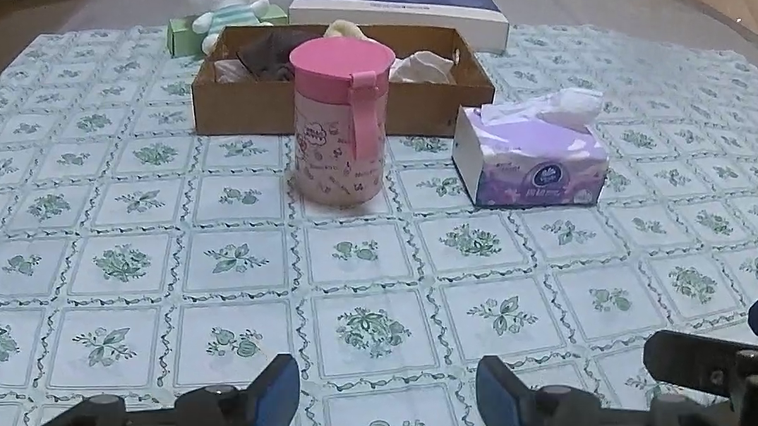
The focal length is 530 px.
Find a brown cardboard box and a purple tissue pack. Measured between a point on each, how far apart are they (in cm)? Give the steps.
Brown cardboard box: pixel (233, 98), depth ≈ 54.3 cm
Purple tissue pack: pixel (533, 161), depth ≈ 47.5 cm
Offset in the image plane ≈ 31.5 cm
Depth offset = 54.3 − 47.5 = 6.8 cm
Distance = √(offset in the image plane² + depth offset²) = √(31.5² + 6.8²) = 32.2 cm
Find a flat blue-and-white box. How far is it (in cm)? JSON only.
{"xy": [399, 3], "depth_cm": 83.1}
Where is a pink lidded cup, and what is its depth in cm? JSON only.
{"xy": [340, 123], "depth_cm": 44.1}
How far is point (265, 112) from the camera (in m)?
0.558
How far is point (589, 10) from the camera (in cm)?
114.2
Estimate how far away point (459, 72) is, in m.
0.698
